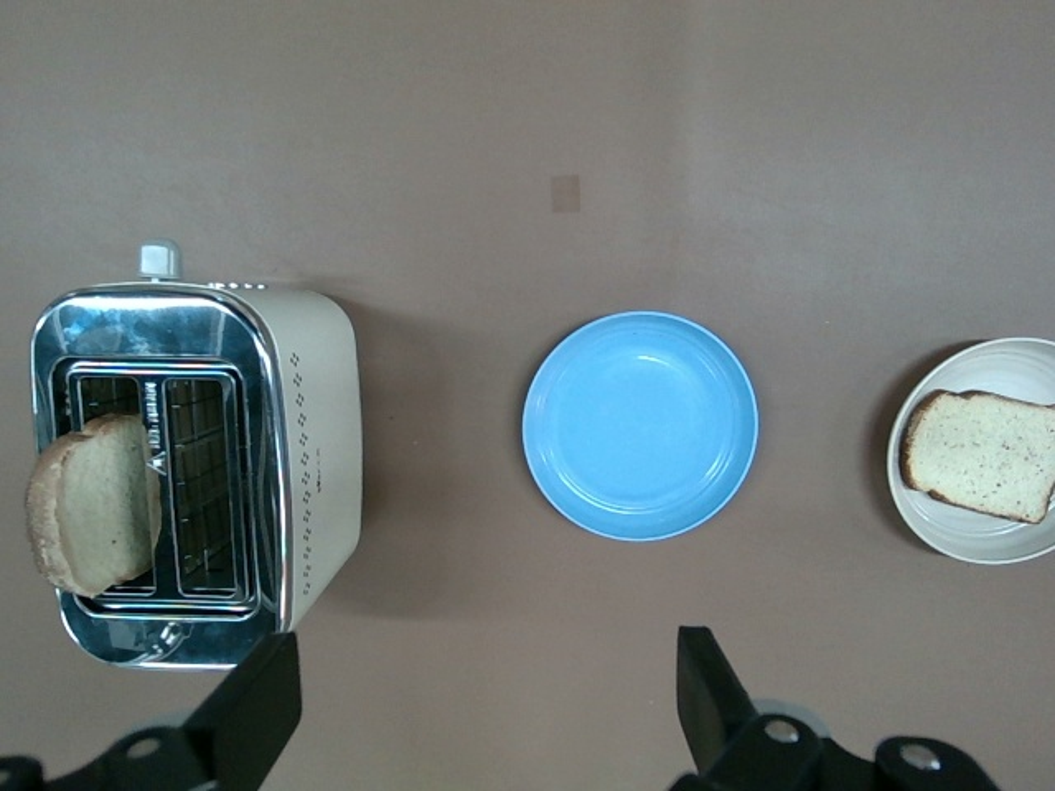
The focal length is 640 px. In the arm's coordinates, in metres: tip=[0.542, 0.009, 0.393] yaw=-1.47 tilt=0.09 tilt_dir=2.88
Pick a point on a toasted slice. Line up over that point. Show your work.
Toasted slice: pixel (93, 498)
Spot straight below the gripper: (535, 397)
Gap right in the image: about -0.253 m
Gap up in the image: about -0.023 m
Image right, in the arm's axes = (cos(yaw), sin(yaw)) = (cos(-1.47), sin(-1.47)) = (0.101, -0.995)
Image up, in the arm's axes = (-sin(yaw), cos(yaw)) = (0.995, 0.101)
Move = gap right * image right + gap up * image up = -0.253 * (0.101, -0.995) + (-0.023) * (0.995, 0.101) = (-0.048, 0.249) m
Target = tip + move = (0.542, 0.009) + (-0.048, 0.249) = (0.494, 0.258) m
Length of the move = sqrt((-0.048)^2 + 0.249^2) = 0.254 m
Lined up to begin with (within 0.02 m)? 0.254 >= 0.02, so no
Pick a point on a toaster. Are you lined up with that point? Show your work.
Toaster: pixel (236, 371)
Spot straight below the gripper: (535, 397)
Gap right in the image: about -0.170 m
Gap up in the image: about 0.046 m
Image right, in the arm's axes = (cos(yaw), sin(yaw)) = (cos(-1.47), sin(-1.47)) = (0.101, -0.995)
Image up, in the arm's axes = (-sin(yaw), cos(yaw)) = (0.995, 0.101)
Move = gap right * image right + gap up * image up = -0.170 * (0.101, -0.995) + 0.046 * (0.995, 0.101) = (0.029, 0.174) m
Target = tip + move = (0.542, 0.009) + (0.029, 0.174) = (0.571, 0.183) m
Length of the move = sqrt(0.029^2 + 0.174^2) = 0.176 m
Lined up (within 0.02 m)? 0.176 >= 0.02, so no
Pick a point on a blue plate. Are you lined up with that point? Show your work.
Blue plate: pixel (638, 411)
Spot straight below the gripper: (535, 397)
Gap right in the image: about 0.089 m
Gap up in the image: about -0.016 m
Image right, in the arm's axes = (cos(yaw), sin(yaw)) = (cos(-1.47), sin(-1.47)) = (0.101, -0.995)
Image up, in the arm's axes = (-sin(yaw), cos(yaw)) = (0.995, 0.101)
Move = gap right * image right + gap up * image up = 0.089 * (0.101, -0.995) + (-0.016) * (0.995, 0.101) = (-0.007, -0.090) m
Target = tip + move = (0.542, 0.009) + (-0.007, -0.090) = (0.535, -0.081) m
Length of the move = sqrt((-0.007)^2 + (-0.090)^2) = 0.090 m
Lined up (within 0.02 m)? 0.090 >= 0.02, so no
